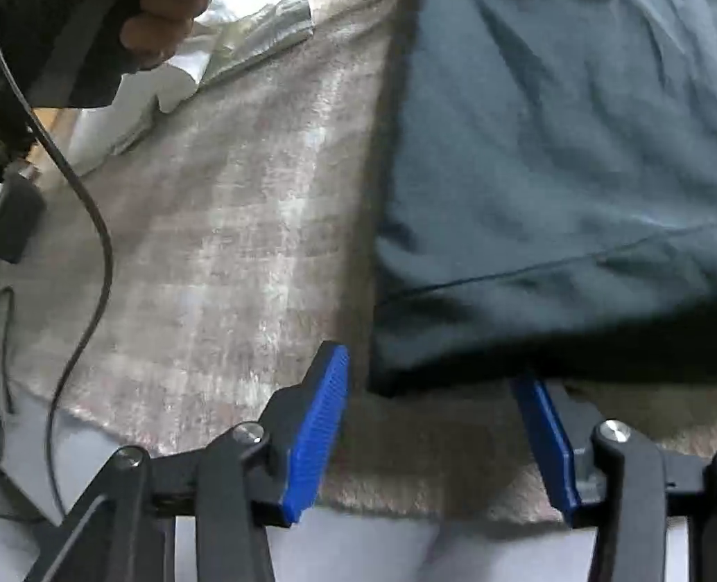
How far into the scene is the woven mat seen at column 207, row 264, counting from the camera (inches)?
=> 7.6
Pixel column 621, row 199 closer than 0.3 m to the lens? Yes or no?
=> yes
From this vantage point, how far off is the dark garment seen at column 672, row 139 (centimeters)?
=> 11.9
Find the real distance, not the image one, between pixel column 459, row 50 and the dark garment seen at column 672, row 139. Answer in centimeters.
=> 10.3
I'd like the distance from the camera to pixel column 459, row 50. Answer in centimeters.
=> 16.8
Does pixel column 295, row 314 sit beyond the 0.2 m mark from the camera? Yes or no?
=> no
